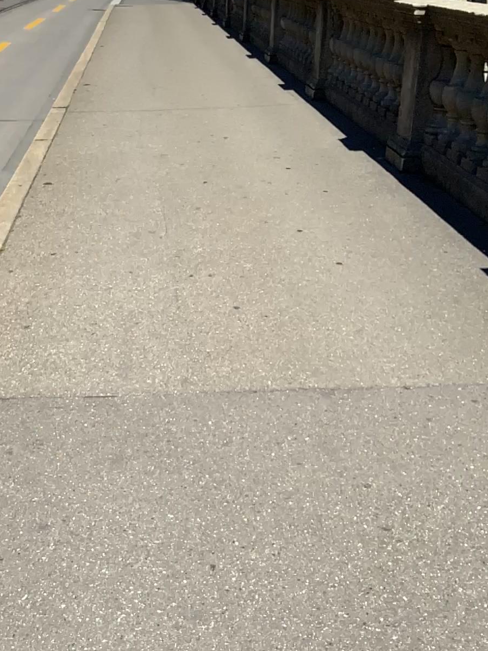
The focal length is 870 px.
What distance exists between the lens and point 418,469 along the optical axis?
8.21 ft

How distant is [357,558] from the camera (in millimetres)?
2128

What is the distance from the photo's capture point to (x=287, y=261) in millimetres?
4049

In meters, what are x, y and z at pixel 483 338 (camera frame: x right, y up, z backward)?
(0.90, -0.05, -3.34)

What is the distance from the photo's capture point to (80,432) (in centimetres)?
263

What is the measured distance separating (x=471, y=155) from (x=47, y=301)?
2.69 metres

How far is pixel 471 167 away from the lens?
16.3 feet

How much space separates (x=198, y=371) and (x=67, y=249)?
1.36 meters

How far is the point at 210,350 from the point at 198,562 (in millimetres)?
1196

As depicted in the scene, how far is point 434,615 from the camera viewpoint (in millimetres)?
1952

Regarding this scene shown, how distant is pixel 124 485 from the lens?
2.38 meters

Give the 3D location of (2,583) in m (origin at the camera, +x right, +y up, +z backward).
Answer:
(-0.56, -0.60, -1.99)

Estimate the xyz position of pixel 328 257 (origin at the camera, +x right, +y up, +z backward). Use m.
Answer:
(0.40, 0.32, -4.12)

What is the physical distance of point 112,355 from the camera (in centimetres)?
313

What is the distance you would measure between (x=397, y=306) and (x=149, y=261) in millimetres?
1153

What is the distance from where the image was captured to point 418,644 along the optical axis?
1869mm
